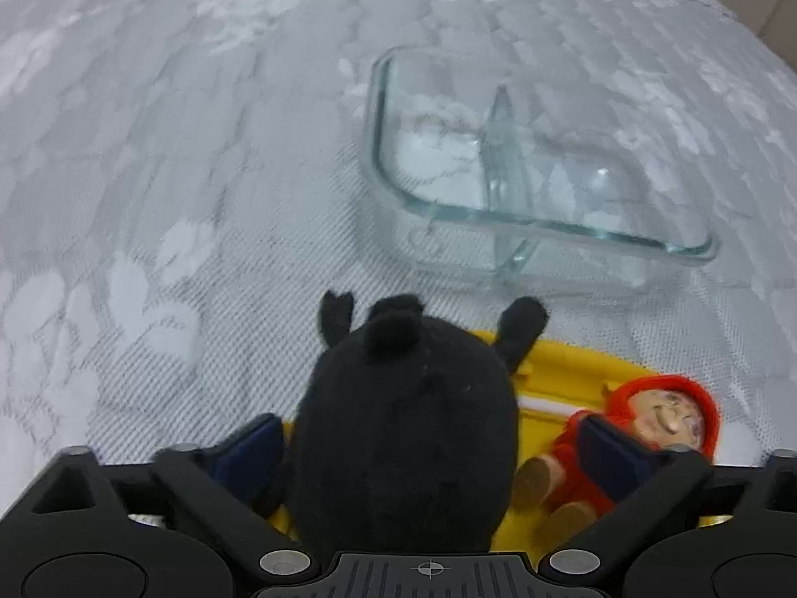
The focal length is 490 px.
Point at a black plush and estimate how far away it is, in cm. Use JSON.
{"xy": [408, 417], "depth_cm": 12.1}
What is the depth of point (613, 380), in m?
0.21
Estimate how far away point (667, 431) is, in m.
0.17
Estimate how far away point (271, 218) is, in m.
0.24
